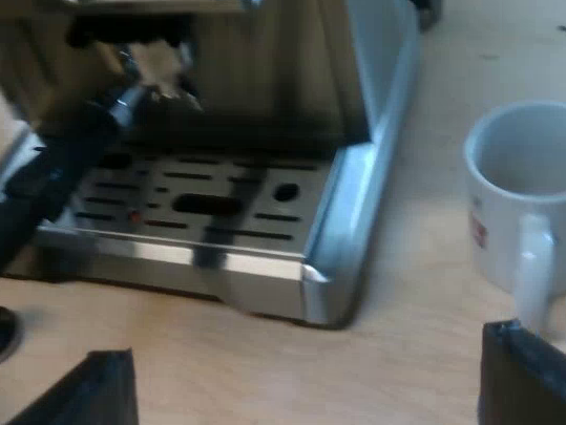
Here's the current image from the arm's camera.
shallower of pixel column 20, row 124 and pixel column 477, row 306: pixel column 477, row 306
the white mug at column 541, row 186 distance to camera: 0.431 m
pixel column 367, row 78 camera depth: 0.447 m
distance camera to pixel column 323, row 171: 0.457 m
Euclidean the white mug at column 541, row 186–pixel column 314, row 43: 0.178 m
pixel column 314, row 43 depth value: 0.426 m
